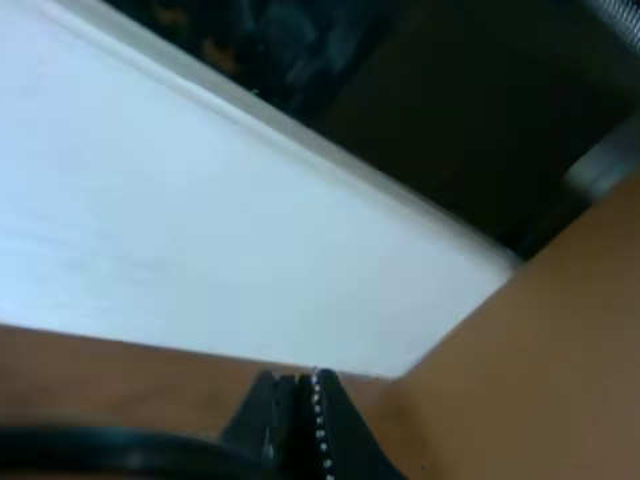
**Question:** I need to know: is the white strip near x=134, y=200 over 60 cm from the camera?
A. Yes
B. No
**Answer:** B

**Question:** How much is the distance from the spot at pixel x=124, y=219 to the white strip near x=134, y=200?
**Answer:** 2.6 cm.

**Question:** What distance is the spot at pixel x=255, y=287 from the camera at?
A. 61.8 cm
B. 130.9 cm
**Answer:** A

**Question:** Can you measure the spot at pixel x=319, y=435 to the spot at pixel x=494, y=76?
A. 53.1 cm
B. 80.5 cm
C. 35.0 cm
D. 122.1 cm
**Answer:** B

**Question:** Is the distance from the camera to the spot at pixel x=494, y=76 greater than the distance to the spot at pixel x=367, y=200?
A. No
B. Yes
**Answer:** B

